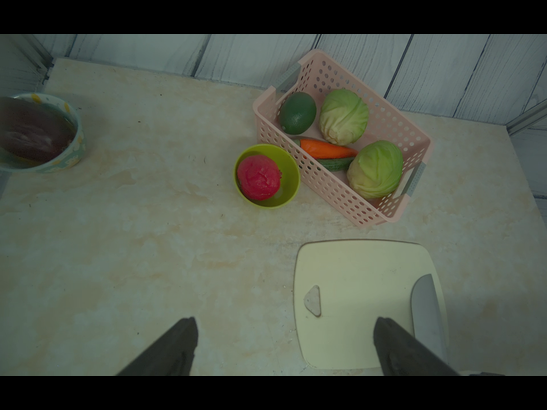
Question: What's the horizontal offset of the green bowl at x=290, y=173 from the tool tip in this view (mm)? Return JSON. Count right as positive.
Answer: {"right_mm": 19}

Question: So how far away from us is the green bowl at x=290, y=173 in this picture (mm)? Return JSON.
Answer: {"value_mm": 338}

